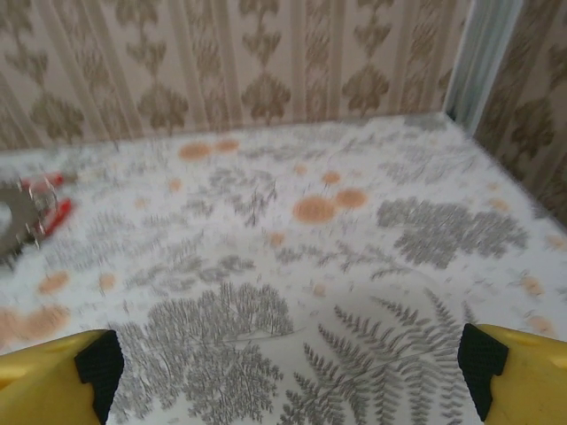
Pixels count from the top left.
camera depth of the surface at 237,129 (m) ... 0.504
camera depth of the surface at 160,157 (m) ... 0.421
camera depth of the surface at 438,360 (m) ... 0.225
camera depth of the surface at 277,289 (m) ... 0.273
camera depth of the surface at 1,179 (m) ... 0.400
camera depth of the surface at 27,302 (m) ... 0.272
